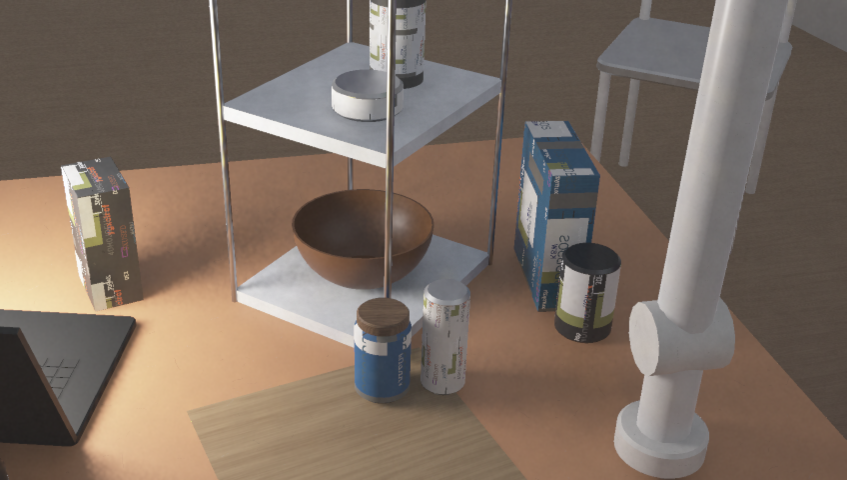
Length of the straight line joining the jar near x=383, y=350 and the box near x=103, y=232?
1.3 feet.
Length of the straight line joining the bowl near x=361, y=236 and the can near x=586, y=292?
1.2 feet.
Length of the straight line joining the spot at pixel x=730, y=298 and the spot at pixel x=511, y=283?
4.2 feet.
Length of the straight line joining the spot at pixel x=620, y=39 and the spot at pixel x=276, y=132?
5.8 feet.
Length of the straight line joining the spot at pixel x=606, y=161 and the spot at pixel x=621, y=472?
7.1 feet.
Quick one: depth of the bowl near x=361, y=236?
4.8 feet.
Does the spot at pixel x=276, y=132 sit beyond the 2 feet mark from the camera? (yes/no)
Yes.
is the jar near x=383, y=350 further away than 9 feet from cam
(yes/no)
No.
